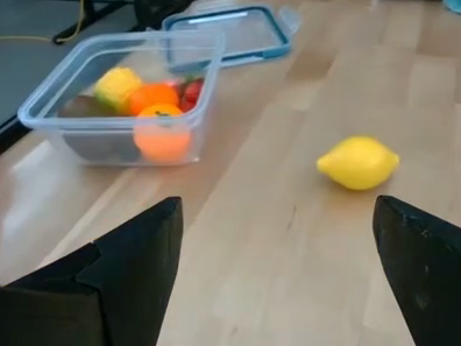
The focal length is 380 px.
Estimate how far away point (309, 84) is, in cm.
43.9
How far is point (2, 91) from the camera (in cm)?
222.8
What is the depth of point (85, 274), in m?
0.065
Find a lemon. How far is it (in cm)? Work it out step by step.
Pixel: (359, 164)
Edge pixels: (335, 147), (384, 180)
Span in the image = sqrt((384 - 335)**2 + (180 - 147)**2) = 59 px
Real span ~ 4.6 cm
Distance = focal length * real span / span in the image = 380 * 4.6 / 59 = 29.6 cm
